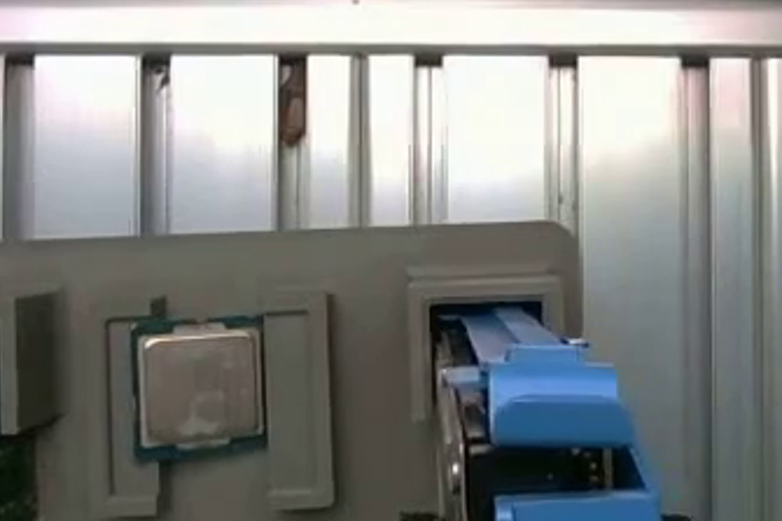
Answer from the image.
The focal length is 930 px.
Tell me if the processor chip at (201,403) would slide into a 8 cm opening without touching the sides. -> Yes.
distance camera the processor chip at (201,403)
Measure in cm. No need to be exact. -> 25 cm.
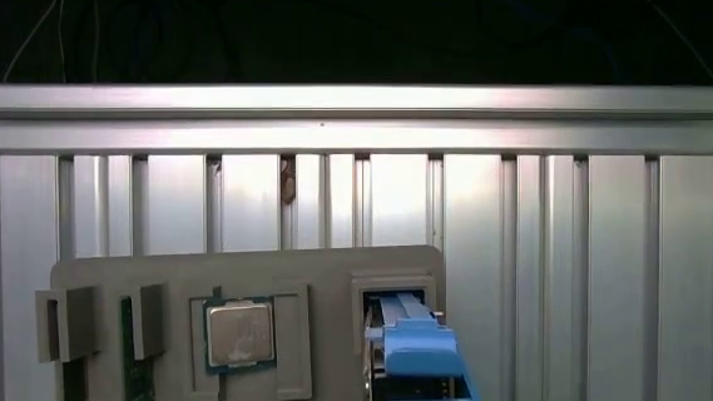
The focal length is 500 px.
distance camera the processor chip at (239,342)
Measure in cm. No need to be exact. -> 25 cm.
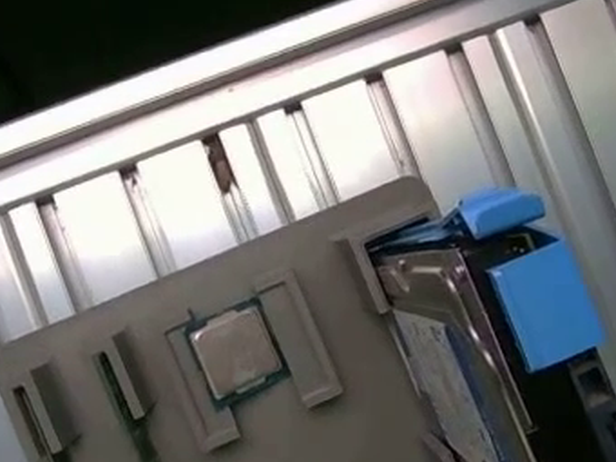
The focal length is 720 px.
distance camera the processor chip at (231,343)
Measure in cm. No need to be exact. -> 31 cm.
